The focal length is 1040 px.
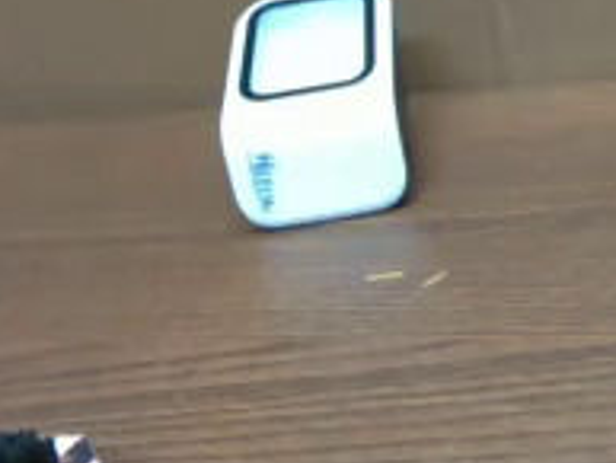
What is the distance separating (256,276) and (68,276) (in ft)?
0.358

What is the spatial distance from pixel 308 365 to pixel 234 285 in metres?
0.085

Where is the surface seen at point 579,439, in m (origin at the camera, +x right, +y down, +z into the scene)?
(0.096, 0.074, 0.367)

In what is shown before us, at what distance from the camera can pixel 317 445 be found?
0.406m

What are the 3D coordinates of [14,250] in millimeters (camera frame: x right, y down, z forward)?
(-155, 8, 619)

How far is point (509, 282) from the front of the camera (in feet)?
1.513

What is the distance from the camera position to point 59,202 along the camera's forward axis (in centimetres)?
66.1

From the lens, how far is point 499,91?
649 mm

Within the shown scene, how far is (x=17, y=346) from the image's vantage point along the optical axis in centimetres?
52.7

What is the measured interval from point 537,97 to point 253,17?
0.177 m

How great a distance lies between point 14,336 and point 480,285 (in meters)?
0.223

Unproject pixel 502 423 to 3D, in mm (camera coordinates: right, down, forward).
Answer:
(72, 71, 385)

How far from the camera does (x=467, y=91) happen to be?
66.2 cm

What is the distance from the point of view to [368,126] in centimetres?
52.3

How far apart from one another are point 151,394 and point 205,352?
29mm

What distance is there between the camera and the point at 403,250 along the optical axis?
0.511 meters

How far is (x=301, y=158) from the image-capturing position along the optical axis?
0.535m

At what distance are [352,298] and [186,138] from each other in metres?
0.256
